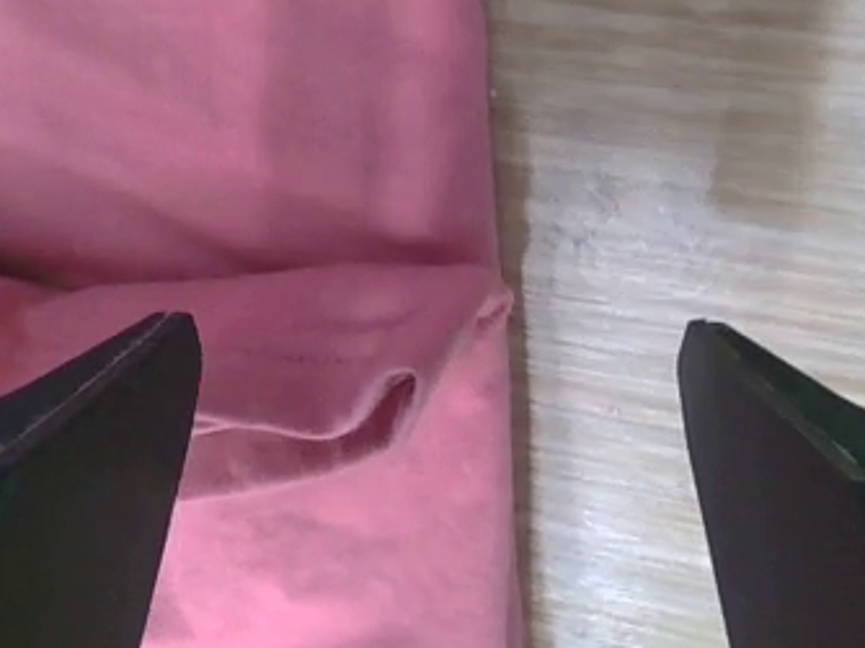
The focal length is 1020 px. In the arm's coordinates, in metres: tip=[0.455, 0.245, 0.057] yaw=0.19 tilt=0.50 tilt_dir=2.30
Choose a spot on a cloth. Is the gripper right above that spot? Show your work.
Cloth: pixel (52, 11)
Spot straight below the gripper: (464, 273)
Error right in the picture ≈ -0.077 m
Error up in the picture ≈ 0.036 m
Picture right, in the arm's axes = (cos(yaw), sin(yaw)) = (cos(0.19), sin(0.19)) = (0.982, 0.189)
Picture up, in the arm's axes = (-sin(yaw), cos(yaw)) = (-0.189, 0.982)
Move = error right × picture right + error up × picture up = -0.077 × (0.982, 0.189) + 0.036 × (-0.189, 0.982) = (-0.082, 0.021) m
Target = tip + move = (0.455, 0.245) + (-0.082, 0.021) = (0.373, 0.266) m
Length of the move = √((-0.082)² + 0.021²) = 0.085 m
Lined up (within 0.02 m)? 0.085 ≥ 0.02, so no
